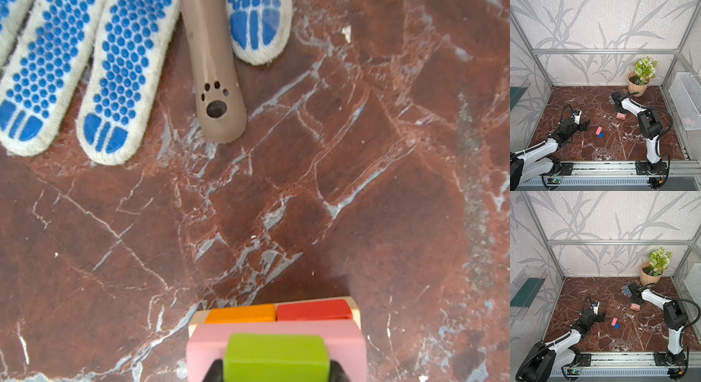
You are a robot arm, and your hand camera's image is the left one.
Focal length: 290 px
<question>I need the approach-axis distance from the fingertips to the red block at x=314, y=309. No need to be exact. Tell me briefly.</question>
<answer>0.03m forward.</answer>
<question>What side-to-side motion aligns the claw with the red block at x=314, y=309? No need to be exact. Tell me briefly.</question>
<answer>Should be 0.02m to the right.</answer>
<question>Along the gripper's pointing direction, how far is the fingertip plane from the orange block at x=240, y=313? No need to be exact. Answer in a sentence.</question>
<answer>It's 0.03m.</answer>
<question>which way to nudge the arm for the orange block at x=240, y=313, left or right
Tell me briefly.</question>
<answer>My answer: left.</answer>
